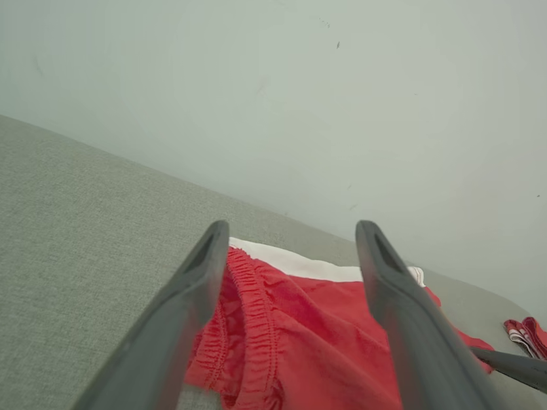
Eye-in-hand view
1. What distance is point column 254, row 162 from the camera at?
Roughly 55.3 cm.
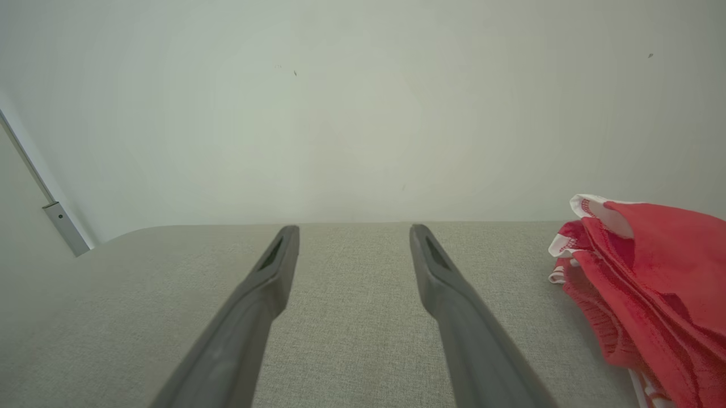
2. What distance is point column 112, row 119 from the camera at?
Roughly 64.9 cm.
